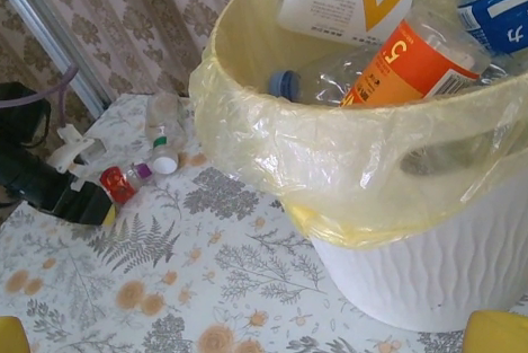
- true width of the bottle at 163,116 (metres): 0.061
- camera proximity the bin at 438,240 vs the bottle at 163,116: bin
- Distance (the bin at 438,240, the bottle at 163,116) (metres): 0.528
